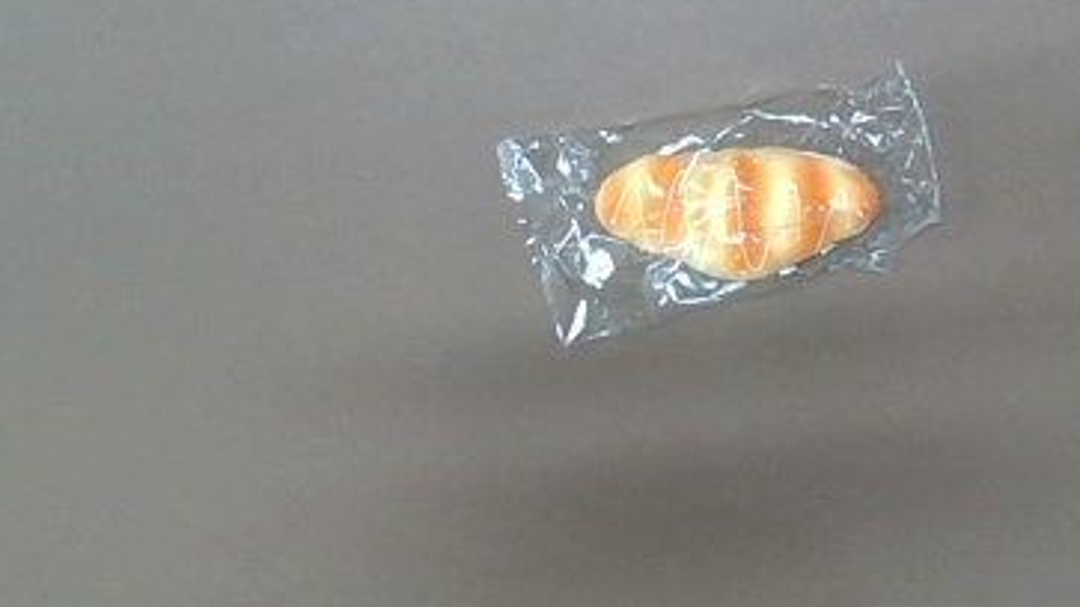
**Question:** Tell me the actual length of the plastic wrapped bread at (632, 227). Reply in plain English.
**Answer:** 20.2 centimetres.

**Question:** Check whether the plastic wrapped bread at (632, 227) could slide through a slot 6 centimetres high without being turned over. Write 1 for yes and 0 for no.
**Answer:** 1

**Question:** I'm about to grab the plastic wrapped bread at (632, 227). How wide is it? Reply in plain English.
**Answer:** roughly 9.0 centimetres

